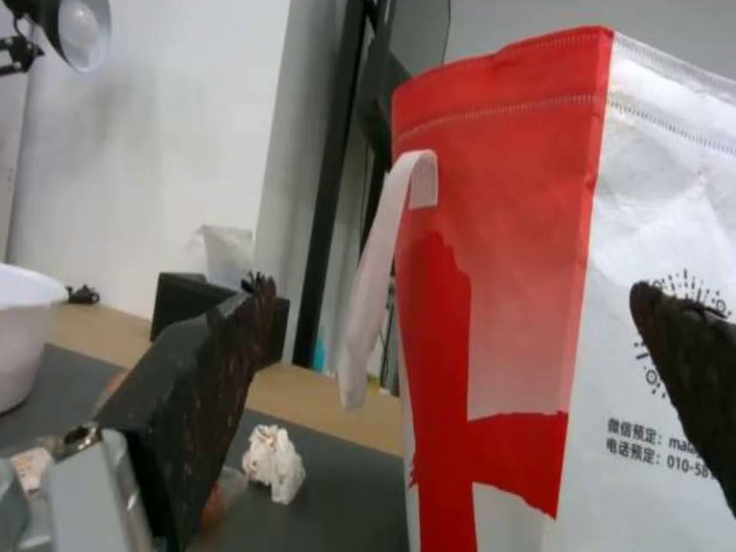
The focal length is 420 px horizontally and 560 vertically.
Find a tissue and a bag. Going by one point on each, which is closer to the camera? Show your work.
Tissue: pixel (274, 461), depth ≈ 41.7 cm
Bag: pixel (587, 311), depth ≈ 17.7 cm
Depths: 17.7 < 41.7
Closer to the camera: bag
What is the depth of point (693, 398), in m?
0.095
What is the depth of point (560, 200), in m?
0.188
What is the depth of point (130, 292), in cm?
89.2
